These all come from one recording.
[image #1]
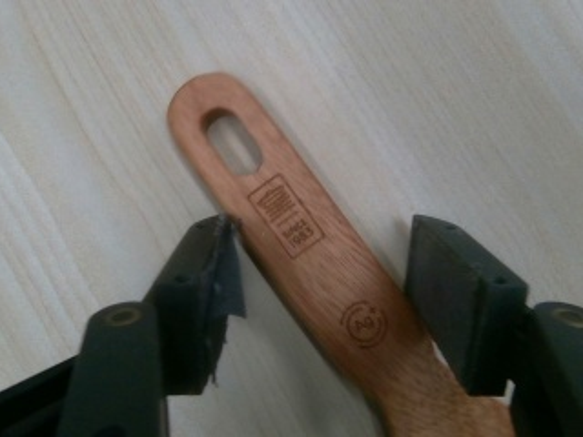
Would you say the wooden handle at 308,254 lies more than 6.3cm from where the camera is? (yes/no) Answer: yes
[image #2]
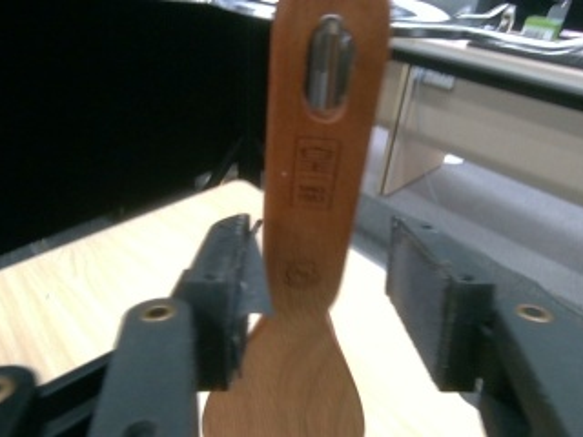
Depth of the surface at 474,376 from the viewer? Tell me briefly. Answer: Looks like 7.7cm.
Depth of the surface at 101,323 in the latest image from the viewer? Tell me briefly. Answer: It's about 49.4cm away.
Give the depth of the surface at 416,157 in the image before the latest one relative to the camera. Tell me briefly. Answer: Depth: 11.6cm.
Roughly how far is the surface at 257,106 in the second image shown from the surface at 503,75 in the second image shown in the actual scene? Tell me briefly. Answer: About 88.1cm, straight-line.
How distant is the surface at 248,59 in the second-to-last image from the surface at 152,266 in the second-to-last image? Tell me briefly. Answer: Straight line: 6.7cm.
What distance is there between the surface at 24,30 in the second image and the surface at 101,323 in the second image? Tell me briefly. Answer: Straight line: 74.8cm.
